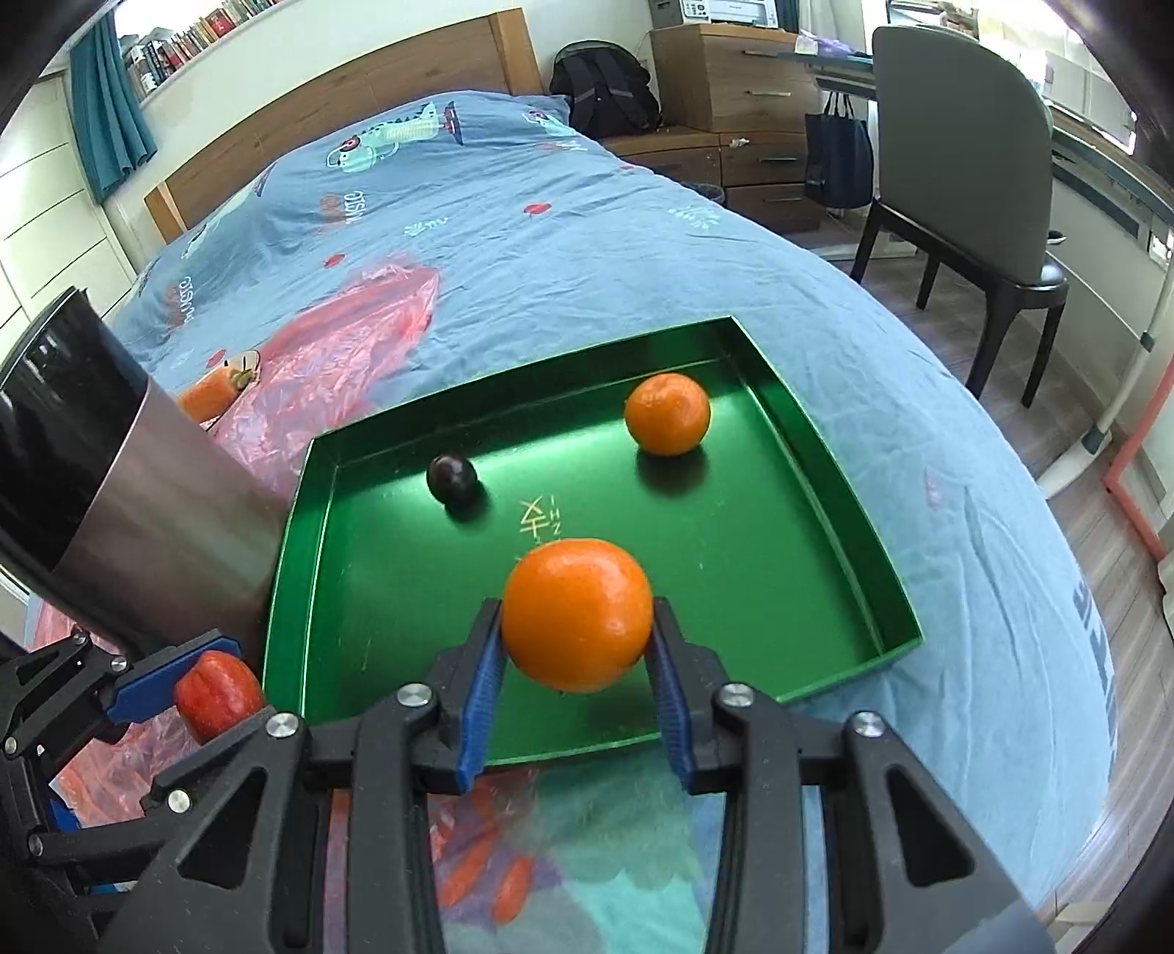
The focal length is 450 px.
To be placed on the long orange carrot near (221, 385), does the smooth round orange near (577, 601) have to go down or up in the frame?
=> up
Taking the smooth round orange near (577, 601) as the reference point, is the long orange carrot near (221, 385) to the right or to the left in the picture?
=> left
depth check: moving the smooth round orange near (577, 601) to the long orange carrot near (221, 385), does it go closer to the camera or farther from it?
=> farther
